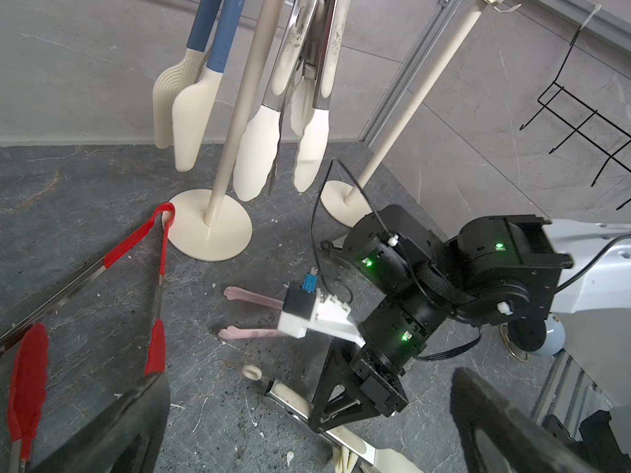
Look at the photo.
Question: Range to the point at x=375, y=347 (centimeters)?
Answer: 29.1 centimeters.

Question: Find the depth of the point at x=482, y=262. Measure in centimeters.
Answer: 24.8 centimeters.

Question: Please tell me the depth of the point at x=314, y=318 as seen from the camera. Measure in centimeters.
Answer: 29.7 centimeters.

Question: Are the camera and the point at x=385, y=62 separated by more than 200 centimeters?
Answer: No.

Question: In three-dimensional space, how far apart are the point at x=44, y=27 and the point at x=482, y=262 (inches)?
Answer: 22.2 inches.

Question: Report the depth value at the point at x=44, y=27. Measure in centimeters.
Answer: 35.3 centimeters.

